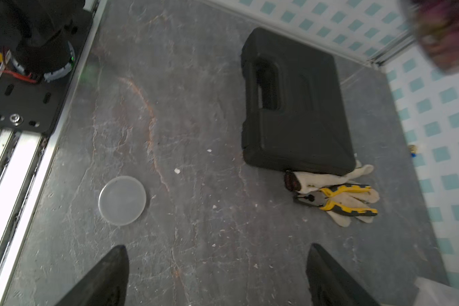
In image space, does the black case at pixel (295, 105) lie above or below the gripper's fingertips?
above
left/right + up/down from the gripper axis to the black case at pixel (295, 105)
right by 4.8 inches / down by 1.5 inches
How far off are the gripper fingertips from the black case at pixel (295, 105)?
12.5 inches
